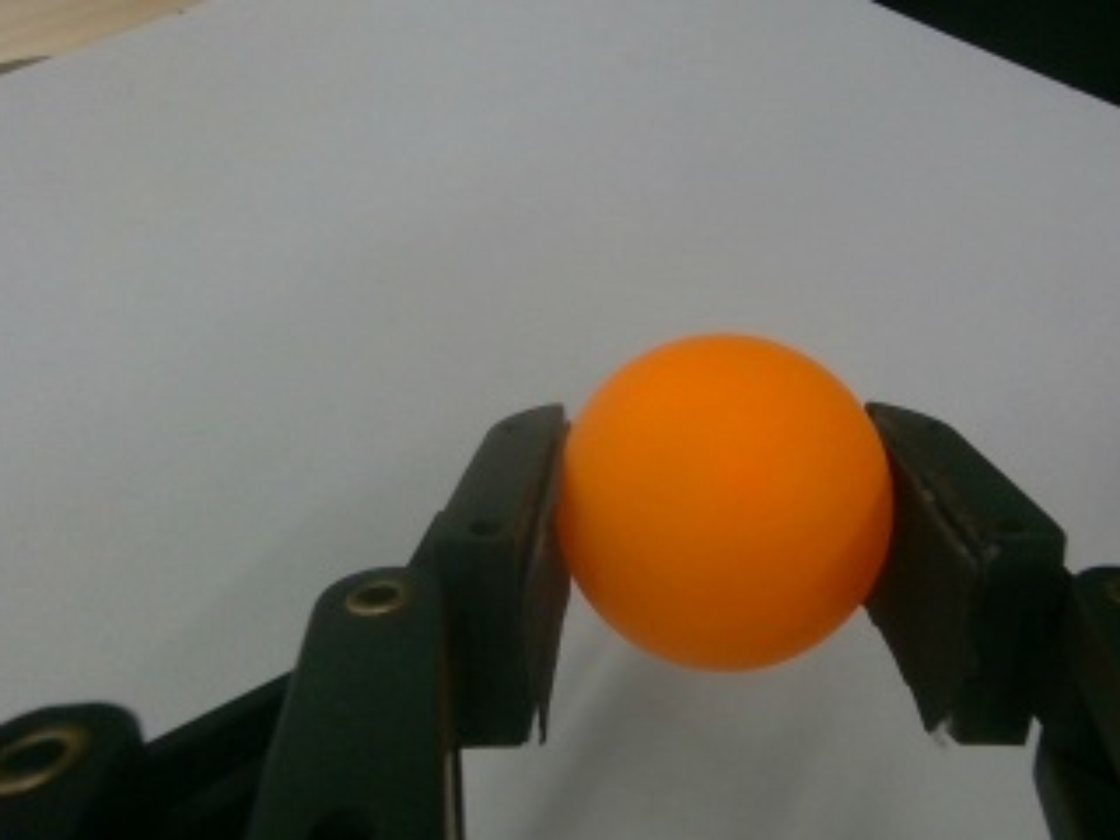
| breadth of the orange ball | 35 mm |
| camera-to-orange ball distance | 67 mm |
